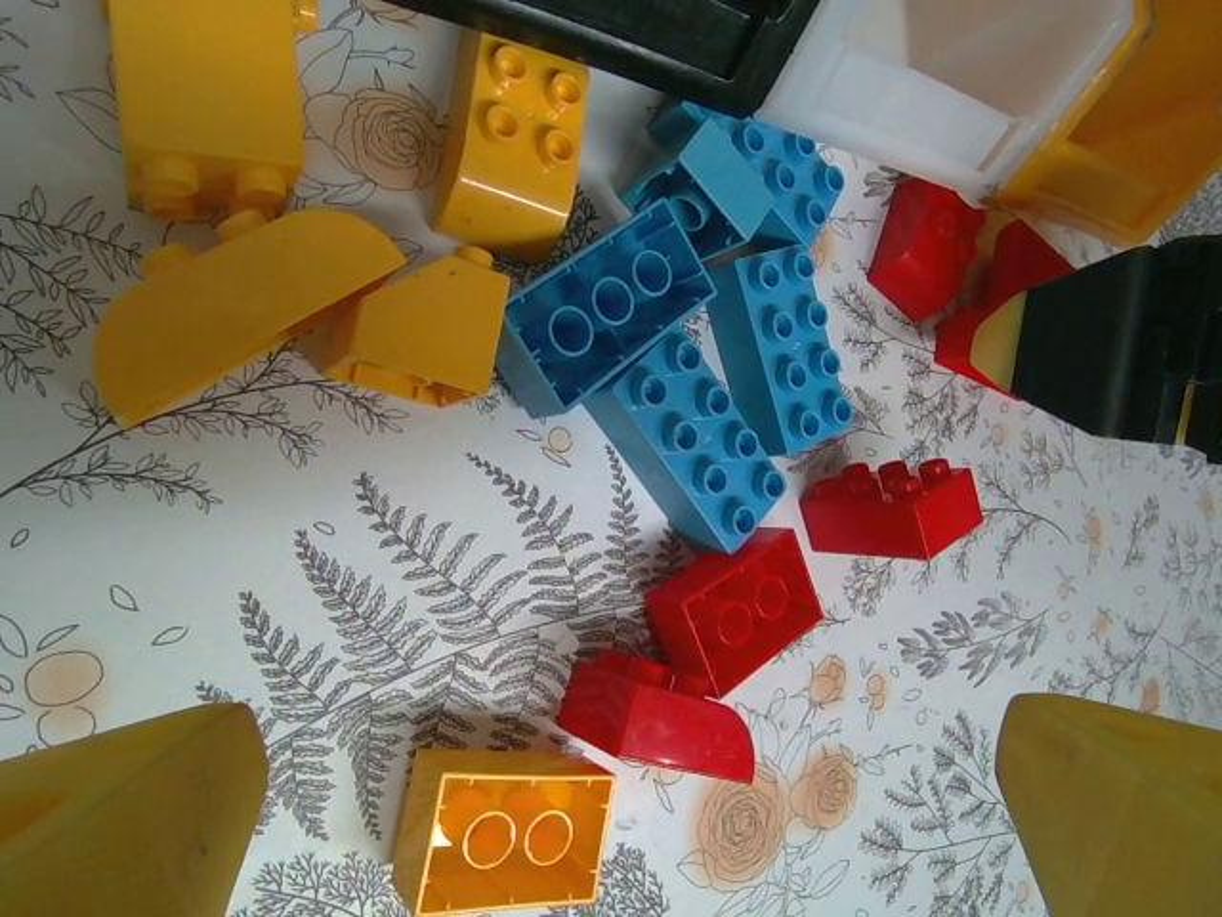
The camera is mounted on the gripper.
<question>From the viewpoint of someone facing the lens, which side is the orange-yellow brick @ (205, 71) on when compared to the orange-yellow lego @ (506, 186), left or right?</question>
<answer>Right</answer>
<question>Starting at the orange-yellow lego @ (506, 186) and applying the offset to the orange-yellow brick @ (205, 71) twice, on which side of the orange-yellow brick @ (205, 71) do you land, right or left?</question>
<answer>Left</answer>
